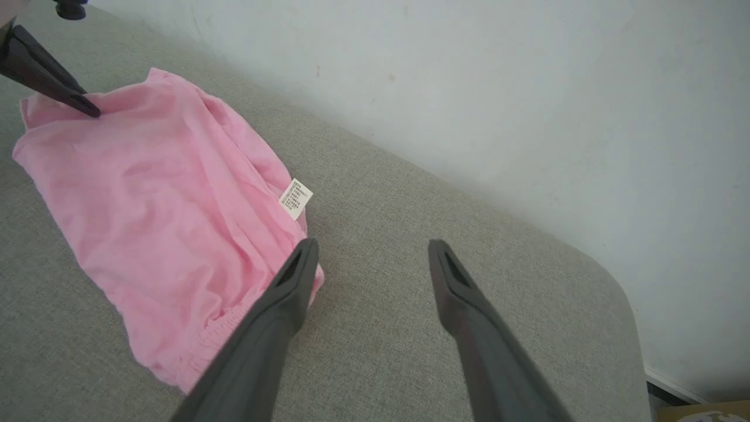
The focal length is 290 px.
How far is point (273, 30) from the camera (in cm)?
47.6
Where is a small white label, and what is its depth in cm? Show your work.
Location: (295, 197)
Opposite edges: (287, 210), (304, 185)
Size in pixels = √((304 − 287)² + (210 − 185)²) = 30 px
True size ≈ 2.6 cm
Depth = focal length × true size ÷ size in pixels = 290 × 2.6 ÷ 30 = 25.1 cm
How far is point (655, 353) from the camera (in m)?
0.57
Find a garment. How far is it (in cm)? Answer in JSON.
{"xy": [160, 176], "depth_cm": 25.5}
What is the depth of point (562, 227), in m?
0.50
